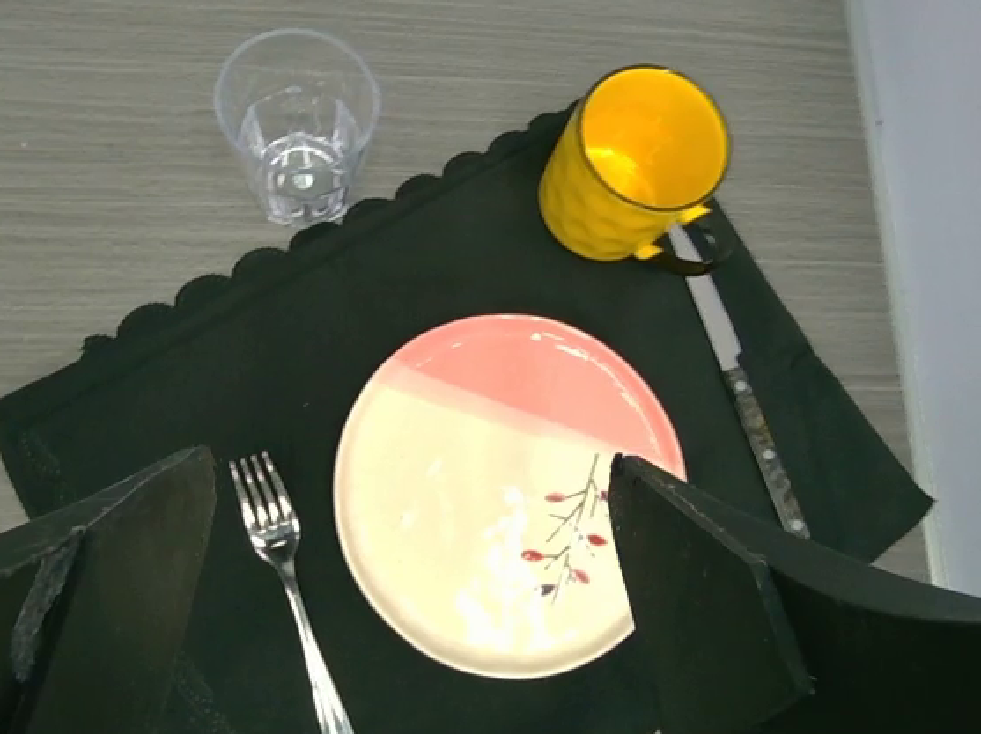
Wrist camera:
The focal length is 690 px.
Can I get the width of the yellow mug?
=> Around 8.7 cm across.
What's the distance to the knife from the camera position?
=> I'd estimate 43.9 cm.
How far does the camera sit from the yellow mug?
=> Estimated at 43.1 cm.
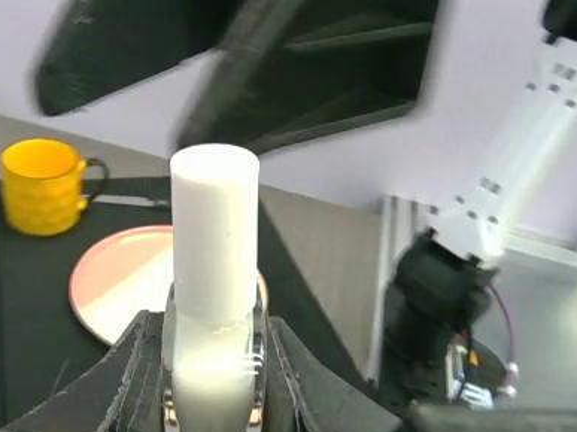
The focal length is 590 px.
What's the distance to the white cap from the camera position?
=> I'd estimate 10.0 cm.
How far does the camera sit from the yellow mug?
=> Estimated at 63.5 cm.
